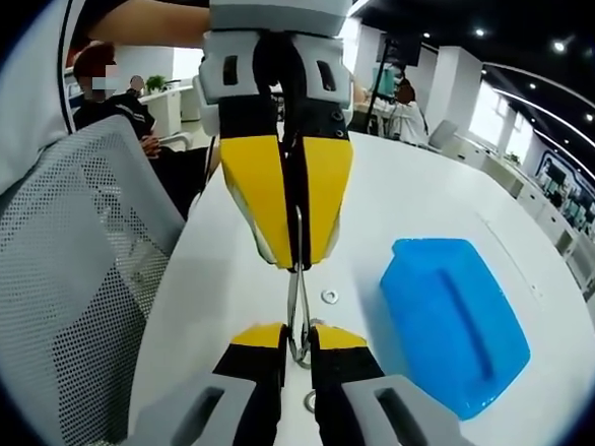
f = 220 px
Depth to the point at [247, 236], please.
9.4 in
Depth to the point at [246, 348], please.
2.9 in
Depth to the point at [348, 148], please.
3.2 in
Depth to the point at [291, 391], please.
4.6 in
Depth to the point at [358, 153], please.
20.3 in
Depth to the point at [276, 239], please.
2.8 in
